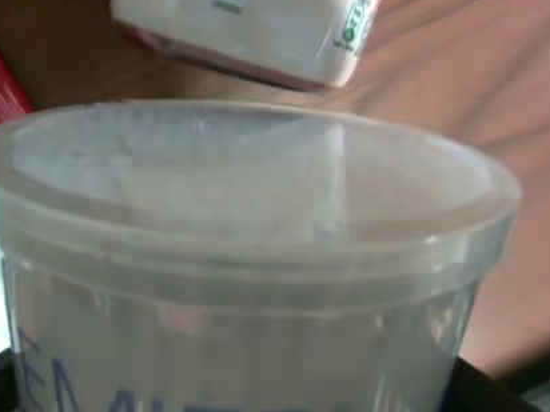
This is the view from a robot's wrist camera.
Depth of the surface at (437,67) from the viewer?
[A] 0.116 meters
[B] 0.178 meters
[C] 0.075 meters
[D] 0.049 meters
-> [B]
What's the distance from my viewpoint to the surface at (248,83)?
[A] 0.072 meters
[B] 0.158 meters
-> [B]
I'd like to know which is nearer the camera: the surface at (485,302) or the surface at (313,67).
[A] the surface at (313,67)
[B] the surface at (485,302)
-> [A]
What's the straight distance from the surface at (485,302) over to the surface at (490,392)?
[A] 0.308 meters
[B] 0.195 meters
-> [B]
